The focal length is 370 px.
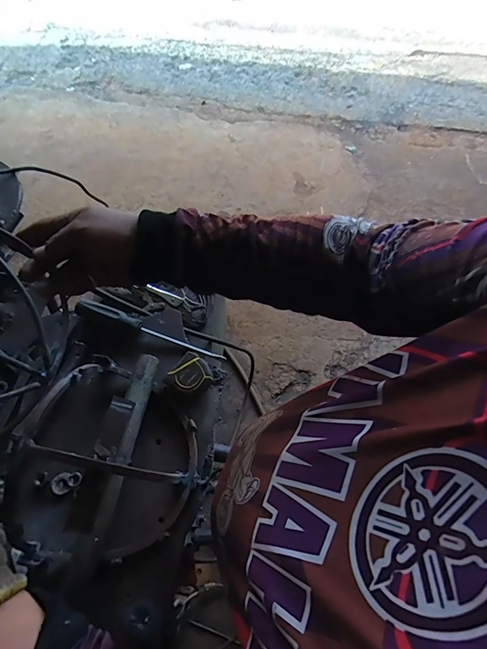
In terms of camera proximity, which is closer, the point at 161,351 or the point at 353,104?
the point at 161,351

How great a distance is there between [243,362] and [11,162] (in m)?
1.669

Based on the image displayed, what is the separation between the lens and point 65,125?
209.6cm

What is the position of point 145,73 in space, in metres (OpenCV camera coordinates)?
(-0.645, -1.657, 2.412)

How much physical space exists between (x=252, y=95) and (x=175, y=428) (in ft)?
7.870

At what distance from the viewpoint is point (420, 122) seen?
230.1cm

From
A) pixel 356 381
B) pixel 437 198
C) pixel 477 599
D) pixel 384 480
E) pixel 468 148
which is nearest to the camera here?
pixel 477 599

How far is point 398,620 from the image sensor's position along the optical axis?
0.173 metres

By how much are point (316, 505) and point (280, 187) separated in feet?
5.815

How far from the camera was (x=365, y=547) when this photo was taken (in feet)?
0.691

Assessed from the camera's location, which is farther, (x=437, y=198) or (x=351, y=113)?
(x=351, y=113)

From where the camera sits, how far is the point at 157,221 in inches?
13.67

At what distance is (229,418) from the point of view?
4.350 ft

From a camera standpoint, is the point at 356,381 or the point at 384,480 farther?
the point at 356,381

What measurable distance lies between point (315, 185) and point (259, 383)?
1079 mm

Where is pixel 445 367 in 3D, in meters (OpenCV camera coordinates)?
(0.127, 0.027, 0.230)

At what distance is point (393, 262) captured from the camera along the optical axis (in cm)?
30.6

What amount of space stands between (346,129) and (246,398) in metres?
1.748

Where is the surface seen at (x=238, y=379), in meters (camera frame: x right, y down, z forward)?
(-0.018, 0.207, 1.375)

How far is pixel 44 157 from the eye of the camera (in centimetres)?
199.3

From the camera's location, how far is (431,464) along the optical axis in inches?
8.12

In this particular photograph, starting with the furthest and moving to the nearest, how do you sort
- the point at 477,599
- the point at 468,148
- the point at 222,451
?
1. the point at 468,148
2. the point at 222,451
3. the point at 477,599

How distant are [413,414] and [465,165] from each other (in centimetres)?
244.4
